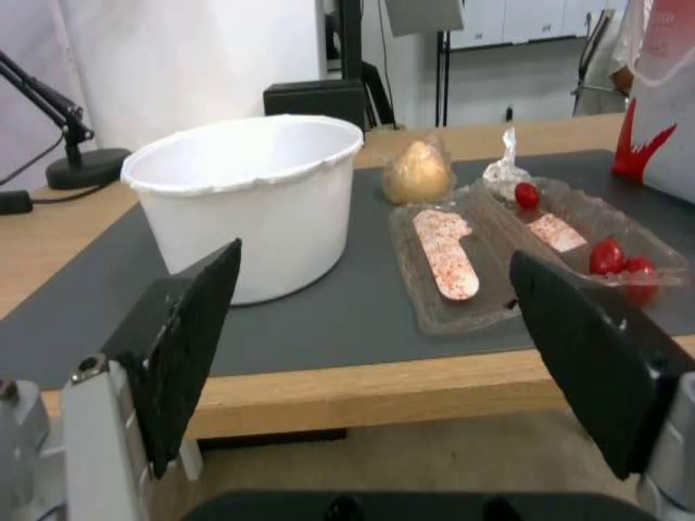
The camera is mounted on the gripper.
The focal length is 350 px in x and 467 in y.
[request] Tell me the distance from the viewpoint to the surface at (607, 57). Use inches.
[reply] 75.0 inches.
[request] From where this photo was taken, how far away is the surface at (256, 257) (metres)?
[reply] 0.291 metres.
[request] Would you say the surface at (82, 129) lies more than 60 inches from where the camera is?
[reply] No.
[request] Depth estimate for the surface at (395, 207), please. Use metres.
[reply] 0.465 metres.
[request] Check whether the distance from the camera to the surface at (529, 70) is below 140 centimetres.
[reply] No.
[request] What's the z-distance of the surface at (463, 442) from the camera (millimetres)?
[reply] 1189 millimetres.
